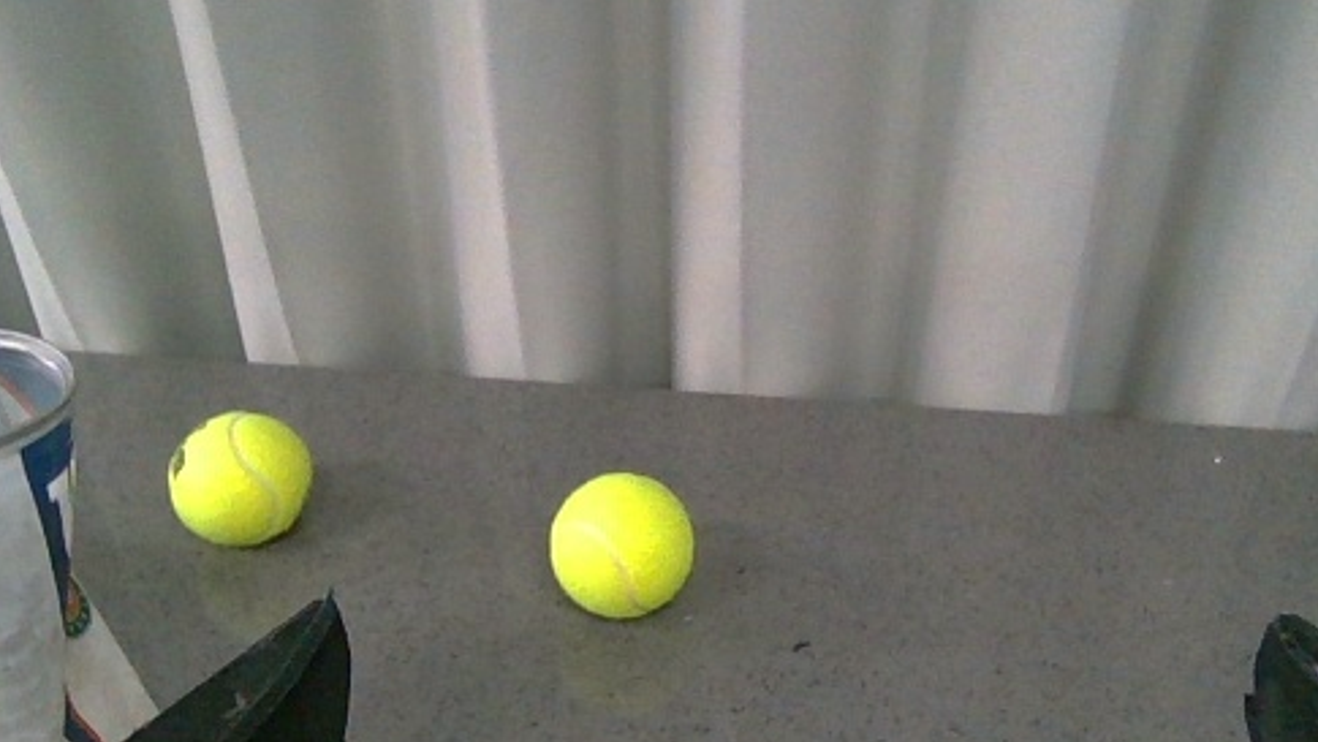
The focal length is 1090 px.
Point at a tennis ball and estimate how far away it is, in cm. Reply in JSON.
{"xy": [243, 466], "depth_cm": 53.9}
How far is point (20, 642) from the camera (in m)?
0.286
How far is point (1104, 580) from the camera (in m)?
0.558
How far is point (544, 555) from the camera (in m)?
0.570
